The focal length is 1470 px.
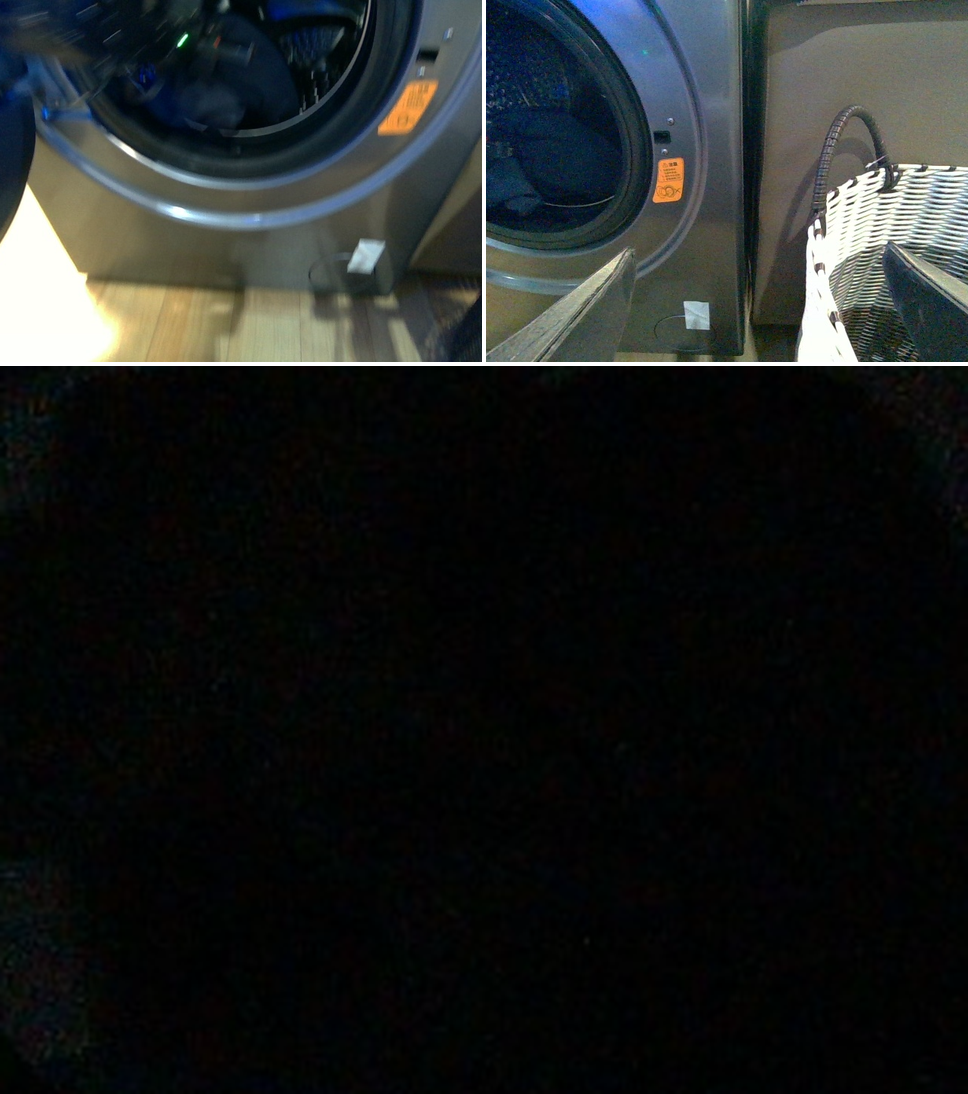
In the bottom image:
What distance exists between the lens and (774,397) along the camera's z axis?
0.089m

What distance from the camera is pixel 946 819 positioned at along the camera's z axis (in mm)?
72

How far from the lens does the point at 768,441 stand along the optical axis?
88mm

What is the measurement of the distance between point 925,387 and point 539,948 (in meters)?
0.040

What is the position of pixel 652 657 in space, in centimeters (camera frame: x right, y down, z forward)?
(1.0, -0.4, 8.7)

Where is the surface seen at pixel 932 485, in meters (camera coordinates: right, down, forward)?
(0.025, -0.014, 0.079)

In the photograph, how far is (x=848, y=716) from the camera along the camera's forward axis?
0.077 meters

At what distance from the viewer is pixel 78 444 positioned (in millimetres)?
129

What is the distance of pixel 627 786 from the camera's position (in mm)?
84

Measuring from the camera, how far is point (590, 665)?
0.090 m

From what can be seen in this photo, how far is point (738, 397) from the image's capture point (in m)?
0.091

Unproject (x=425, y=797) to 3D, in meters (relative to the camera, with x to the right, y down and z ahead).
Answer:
(-0.004, 0.004, 0.098)

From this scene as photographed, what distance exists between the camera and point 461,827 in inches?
3.70
